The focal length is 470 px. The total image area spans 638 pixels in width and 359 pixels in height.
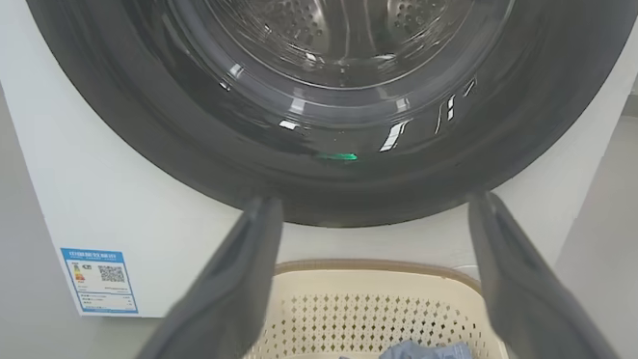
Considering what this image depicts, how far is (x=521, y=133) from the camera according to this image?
41.2cm

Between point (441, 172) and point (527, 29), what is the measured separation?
0.491ft

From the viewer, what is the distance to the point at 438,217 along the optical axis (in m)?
0.525

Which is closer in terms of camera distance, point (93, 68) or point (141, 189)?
point (93, 68)

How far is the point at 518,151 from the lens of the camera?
420mm

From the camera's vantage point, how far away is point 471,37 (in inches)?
16.99

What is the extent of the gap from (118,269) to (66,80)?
235 millimetres

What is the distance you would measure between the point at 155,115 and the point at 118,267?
231mm

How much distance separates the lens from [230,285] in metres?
0.087

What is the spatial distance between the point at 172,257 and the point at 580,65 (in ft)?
1.546

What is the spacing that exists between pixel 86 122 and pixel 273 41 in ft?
0.624

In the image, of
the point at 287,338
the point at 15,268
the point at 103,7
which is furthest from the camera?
the point at 15,268

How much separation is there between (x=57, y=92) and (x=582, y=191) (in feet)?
1.771

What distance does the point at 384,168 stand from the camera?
1.467ft

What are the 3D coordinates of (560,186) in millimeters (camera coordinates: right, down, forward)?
(267, 10, 494)

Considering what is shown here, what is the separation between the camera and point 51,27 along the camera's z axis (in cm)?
39.6

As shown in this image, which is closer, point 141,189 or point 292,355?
point 141,189

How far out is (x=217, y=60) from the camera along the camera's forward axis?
1.496ft

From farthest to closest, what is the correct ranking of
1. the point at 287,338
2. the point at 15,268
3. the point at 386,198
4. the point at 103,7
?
the point at 15,268
the point at 287,338
the point at 386,198
the point at 103,7

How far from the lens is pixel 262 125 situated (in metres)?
0.456

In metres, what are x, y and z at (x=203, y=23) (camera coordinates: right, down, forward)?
(-0.103, -0.141, 0.441)

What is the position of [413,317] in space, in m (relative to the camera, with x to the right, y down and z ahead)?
(0.118, 0.172, 0.585)

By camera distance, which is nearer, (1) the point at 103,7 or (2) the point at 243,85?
(1) the point at 103,7
